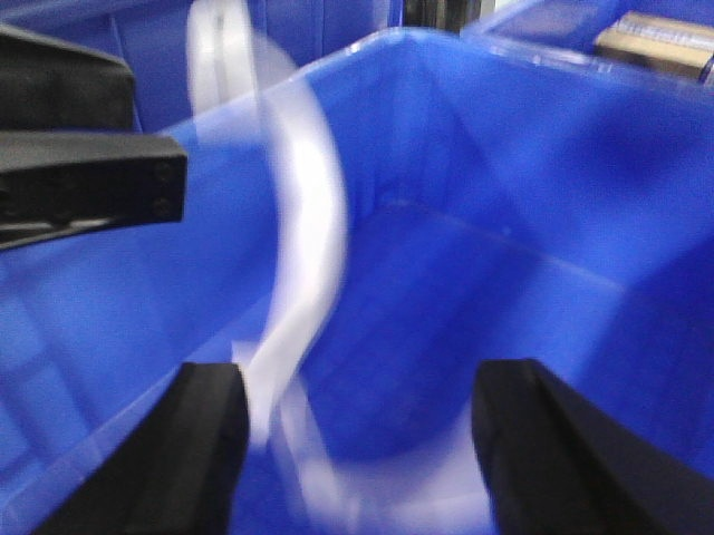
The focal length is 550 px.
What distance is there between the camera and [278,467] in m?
0.324

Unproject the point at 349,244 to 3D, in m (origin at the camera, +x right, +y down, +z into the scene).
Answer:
(-0.007, -0.007, 0.474)

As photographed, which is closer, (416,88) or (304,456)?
(304,456)

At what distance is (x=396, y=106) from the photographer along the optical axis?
458mm

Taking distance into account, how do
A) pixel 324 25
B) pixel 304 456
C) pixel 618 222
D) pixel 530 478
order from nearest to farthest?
pixel 530 478
pixel 304 456
pixel 618 222
pixel 324 25

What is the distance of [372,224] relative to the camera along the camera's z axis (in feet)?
1.621

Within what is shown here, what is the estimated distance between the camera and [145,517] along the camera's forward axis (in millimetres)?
69

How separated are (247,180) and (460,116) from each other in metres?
0.193

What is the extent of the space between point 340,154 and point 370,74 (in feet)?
0.207

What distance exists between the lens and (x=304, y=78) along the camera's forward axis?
1.168 ft

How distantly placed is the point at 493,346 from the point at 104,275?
257mm

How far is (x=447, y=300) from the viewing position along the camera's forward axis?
42.4 centimetres

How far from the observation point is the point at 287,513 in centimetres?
30.4

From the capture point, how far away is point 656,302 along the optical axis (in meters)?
0.417

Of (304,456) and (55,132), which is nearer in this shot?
(55,132)

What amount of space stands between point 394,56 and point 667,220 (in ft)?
0.763

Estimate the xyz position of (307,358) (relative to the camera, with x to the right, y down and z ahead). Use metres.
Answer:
(-0.035, 0.074, 0.383)

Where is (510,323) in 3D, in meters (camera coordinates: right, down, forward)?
(0.113, 0.053, 0.407)

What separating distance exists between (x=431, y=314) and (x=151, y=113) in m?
0.323

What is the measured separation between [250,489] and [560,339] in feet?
0.763

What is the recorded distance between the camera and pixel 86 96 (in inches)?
6.64

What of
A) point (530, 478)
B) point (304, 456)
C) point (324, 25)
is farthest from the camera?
point (324, 25)

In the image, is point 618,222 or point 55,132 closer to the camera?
point 55,132
